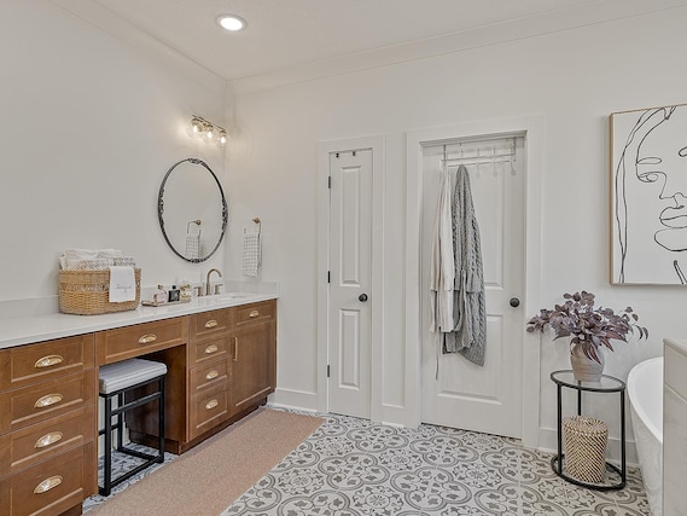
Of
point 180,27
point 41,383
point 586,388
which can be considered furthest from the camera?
point 180,27

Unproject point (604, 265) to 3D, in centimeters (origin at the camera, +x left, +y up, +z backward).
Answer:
(-161, -4, -265)

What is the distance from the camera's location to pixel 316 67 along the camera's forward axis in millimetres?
3391

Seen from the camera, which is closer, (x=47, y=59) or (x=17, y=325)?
(x=17, y=325)

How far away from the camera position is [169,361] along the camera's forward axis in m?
2.72

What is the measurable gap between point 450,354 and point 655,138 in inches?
73.2

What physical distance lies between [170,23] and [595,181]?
292 centimetres

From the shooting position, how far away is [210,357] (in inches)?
113

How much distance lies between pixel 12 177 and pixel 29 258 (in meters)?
0.43

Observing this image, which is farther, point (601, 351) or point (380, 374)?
point (380, 374)

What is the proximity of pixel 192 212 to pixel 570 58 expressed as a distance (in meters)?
2.90

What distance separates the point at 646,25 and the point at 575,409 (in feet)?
7.77

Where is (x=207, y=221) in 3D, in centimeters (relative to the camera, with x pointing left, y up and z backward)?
(115, 30, -359)

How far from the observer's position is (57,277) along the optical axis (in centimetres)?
245

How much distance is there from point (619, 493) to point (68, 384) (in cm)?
285

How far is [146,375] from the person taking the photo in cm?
240

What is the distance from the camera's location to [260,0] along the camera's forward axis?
255cm

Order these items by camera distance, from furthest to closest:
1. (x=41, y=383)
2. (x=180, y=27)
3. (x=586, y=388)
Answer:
(x=180, y=27) > (x=586, y=388) > (x=41, y=383)

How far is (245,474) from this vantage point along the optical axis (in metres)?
2.45

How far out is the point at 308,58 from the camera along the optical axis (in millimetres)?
3311

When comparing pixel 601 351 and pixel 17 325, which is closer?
pixel 17 325

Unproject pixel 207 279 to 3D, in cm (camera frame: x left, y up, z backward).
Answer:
(115, -18, -358)

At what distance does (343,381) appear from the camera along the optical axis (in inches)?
134
